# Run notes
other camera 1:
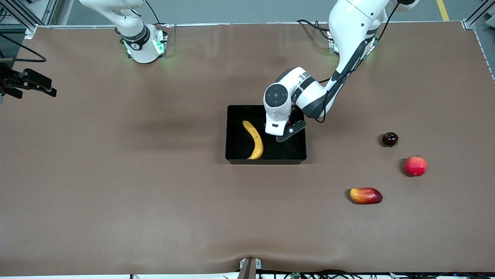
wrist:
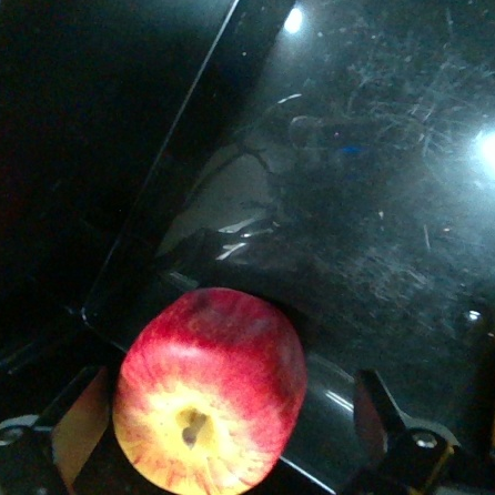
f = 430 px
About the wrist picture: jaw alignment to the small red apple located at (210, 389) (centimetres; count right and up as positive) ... -0.4, 1.6
